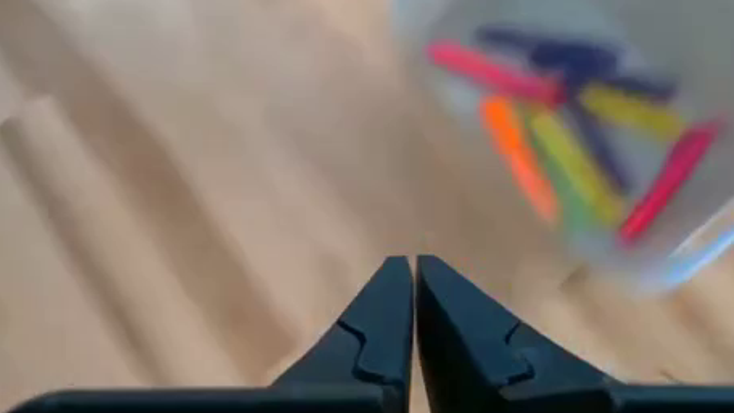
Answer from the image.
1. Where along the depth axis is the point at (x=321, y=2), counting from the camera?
332 mm
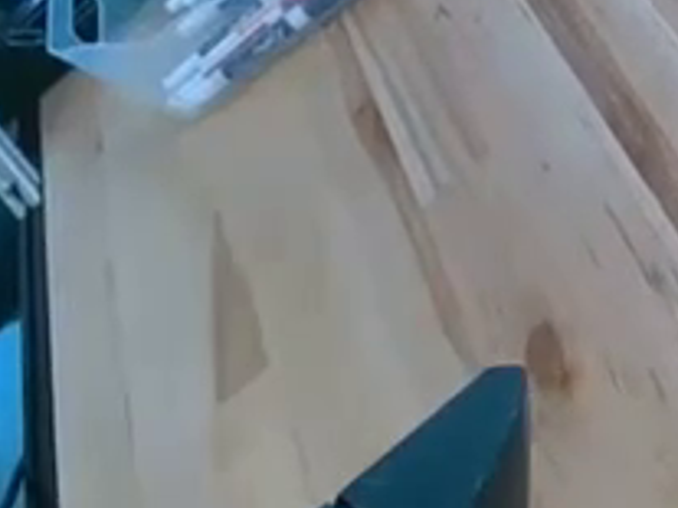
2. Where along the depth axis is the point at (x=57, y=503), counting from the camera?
542 mm
